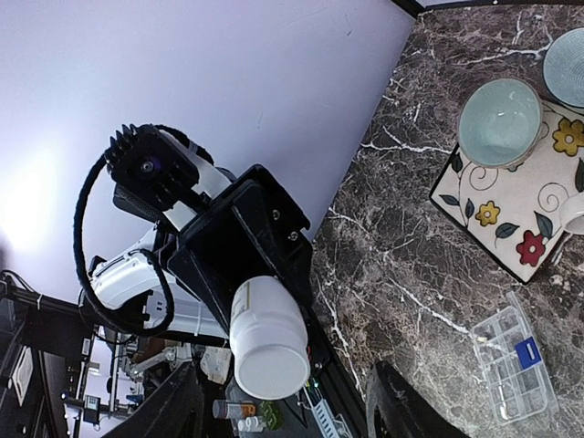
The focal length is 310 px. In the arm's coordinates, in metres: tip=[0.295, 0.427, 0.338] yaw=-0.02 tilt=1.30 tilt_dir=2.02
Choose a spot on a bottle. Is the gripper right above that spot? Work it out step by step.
Bottle: pixel (267, 338)
Where the gripper would land: (526, 358)
Error right in the image ≈ -0.008 m
Error up in the image ≈ 0.016 m
Image right, in the arm's axes = (cos(yaw), sin(yaw)) = (cos(-0.02), sin(-0.02)) = (1.000, -0.020)
Image up, in the arm's axes = (-sin(yaw), cos(yaw)) = (0.020, 1.000)
Move = error right × image right + error up × image up = -0.008 × (1.000, -0.020) + 0.016 × (0.020, 1.000) = (-0.008, 0.016) m
Goal = tip + move = (0.295, 0.427) + (-0.008, 0.016) = (0.287, 0.443) m
Distance to move = √((-0.008)² + 0.016²) = 0.018 m
Lined up (within 0.02 m)? 0.018 < 0.02, so yes
